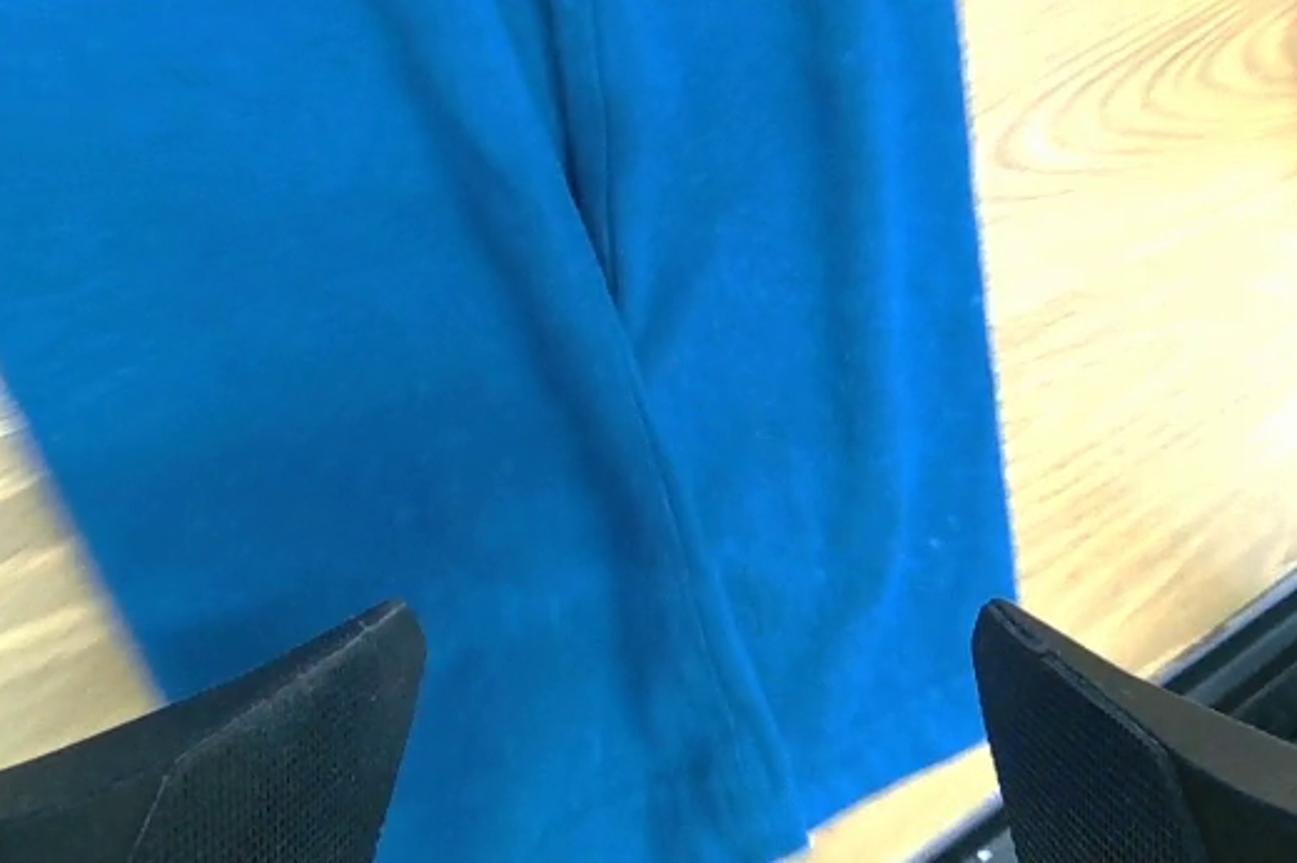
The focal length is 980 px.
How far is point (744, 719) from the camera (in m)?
0.222
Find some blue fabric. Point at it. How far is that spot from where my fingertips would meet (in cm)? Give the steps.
Where the fingertips would meet: at (690, 624), depth ≈ 14.9 cm
Blue fabric: at (480, 258), depth ≈ 18.6 cm
Ahead = object depth − fingertip depth = 18.6 − 14.9 = 3.7 cm
Right of the fingertips ≈ -4.2 cm
Down from the fingertips ≈ -6.5 cm
Straight-line distance = √(ahead² + right² + down²) = √(3.7² + (-4.2)² + (-6.5)²) = 8.6 cm
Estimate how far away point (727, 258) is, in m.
0.215
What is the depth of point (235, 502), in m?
0.173
